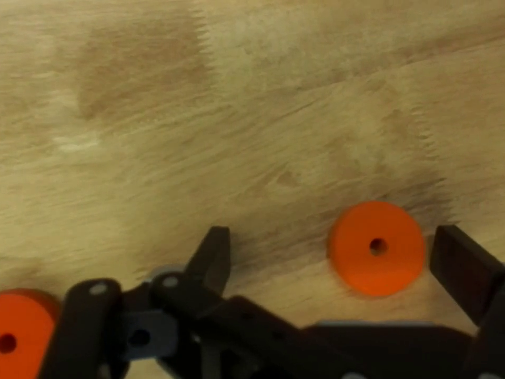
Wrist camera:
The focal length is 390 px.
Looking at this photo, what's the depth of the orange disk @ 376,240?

The camera is 15.5 cm from the orange disk @ 376,240.

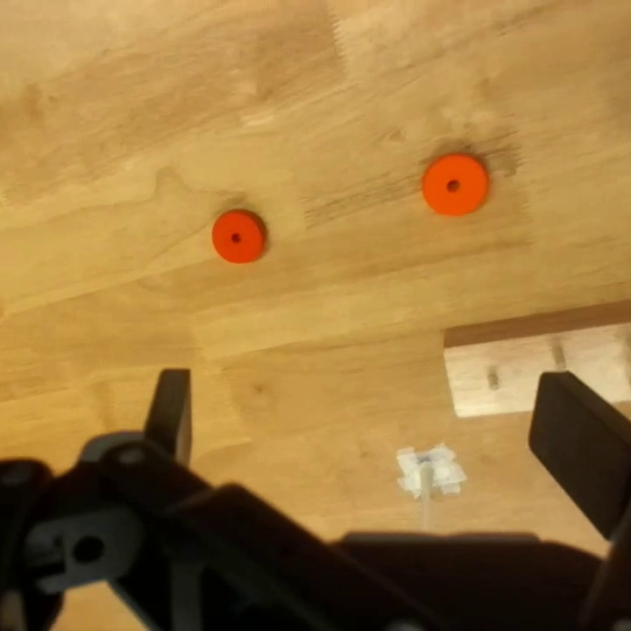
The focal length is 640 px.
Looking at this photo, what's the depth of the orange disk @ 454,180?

The camera is 38.6 cm from the orange disk @ 454,180.

